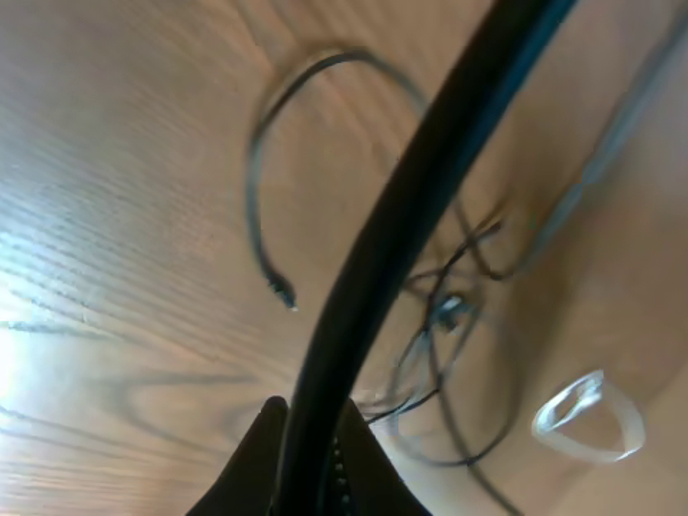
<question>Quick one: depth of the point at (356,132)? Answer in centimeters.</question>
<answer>Roughly 29.2 centimetres.</answer>
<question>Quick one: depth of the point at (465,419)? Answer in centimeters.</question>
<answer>Roughly 55.5 centimetres.</answer>
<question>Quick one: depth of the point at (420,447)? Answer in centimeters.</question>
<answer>Roughly 53.6 centimetres.</answer>
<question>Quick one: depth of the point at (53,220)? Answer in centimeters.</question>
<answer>Roughly 22.7 centimetres.</answer>
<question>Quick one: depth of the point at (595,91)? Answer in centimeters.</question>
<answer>Roughly 38.5 centimetres.</answer>
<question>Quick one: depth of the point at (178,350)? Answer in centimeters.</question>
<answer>Roughly 30.4 centimetres.</answer>
